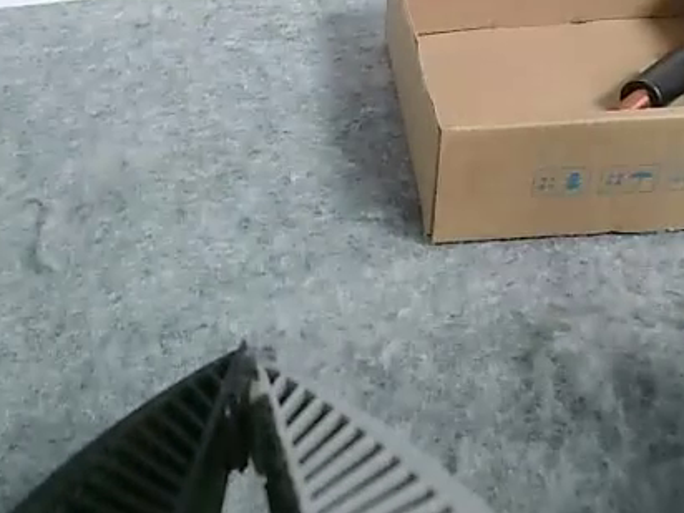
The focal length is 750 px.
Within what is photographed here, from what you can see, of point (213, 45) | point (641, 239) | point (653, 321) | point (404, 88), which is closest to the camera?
point (653, 321)

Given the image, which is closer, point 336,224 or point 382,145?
point 336,224

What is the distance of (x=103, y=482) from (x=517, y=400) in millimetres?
157

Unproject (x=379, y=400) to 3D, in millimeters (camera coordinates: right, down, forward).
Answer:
(11, 44, 228)

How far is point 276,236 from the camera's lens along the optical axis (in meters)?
0.281

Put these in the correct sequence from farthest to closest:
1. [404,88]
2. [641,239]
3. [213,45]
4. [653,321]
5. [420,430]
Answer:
[213,45]
[404,88]
[641,239]
[653,321]
[420,430]

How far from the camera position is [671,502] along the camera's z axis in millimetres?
205

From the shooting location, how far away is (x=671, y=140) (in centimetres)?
24.5

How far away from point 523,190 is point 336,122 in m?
0.104

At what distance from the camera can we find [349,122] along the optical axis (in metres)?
0.330

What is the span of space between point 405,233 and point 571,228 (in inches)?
2.28

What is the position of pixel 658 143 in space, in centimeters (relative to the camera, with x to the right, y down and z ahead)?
(10.0, -3.6, 24.6)

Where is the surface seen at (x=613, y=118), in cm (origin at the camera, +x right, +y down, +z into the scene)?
(8.4, -4.3, 23.8)

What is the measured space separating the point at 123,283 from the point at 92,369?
0.038m

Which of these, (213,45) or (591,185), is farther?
(213,45)

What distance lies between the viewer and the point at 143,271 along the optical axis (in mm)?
269

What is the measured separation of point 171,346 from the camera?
245 mm

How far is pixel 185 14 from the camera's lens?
405mm

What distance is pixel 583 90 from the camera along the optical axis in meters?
0.335

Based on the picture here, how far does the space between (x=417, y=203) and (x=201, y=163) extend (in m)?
0.093

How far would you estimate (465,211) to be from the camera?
261mm

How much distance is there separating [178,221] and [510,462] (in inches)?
5.94

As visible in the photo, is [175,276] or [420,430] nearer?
[420,430]
